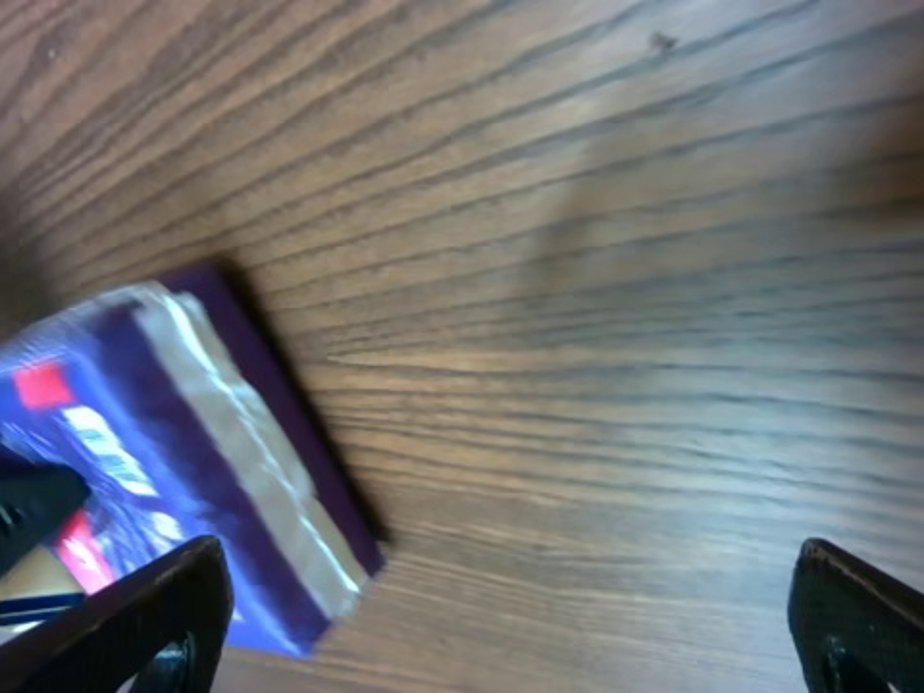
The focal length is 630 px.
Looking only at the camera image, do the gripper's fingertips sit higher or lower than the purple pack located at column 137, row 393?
lower
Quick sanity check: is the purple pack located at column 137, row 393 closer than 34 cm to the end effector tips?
yes
